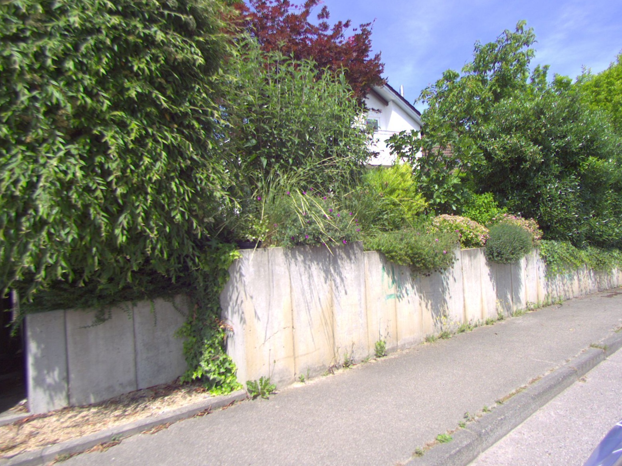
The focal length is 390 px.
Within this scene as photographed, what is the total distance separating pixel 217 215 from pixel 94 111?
1601mm

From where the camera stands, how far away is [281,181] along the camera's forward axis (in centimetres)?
416

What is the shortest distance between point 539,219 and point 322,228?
575 centimetres

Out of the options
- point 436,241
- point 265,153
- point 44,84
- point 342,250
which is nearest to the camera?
point 44,84

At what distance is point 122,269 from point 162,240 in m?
0.55

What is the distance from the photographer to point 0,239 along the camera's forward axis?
235cm

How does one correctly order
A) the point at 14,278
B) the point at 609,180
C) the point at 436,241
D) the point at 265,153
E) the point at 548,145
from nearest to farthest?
the point at 14,278, the point at 265,153, the point at 436,241, the point at 548,145, the point at 609,180

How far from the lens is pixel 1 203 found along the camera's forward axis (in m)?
2.40

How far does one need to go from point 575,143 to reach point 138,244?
808cm

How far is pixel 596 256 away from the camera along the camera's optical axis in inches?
334

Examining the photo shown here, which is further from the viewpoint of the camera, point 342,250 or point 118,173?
point 342,250

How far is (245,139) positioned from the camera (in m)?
4.43

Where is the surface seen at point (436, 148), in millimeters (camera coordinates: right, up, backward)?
(2416, 1569, -7568)

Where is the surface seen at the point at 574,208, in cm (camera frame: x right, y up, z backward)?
(517, 46, -770)

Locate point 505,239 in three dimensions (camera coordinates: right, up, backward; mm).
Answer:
(2894, -98, -5829)

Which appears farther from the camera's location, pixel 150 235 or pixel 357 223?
pixel 357 223

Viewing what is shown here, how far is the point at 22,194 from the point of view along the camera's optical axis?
237 cm

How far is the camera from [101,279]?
292cm

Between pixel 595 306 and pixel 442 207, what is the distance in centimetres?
308

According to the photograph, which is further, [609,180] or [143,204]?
[609,180]

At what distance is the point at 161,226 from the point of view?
294cm

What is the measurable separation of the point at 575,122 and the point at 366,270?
6307 mm

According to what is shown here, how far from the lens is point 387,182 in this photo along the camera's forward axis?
19.1 feet
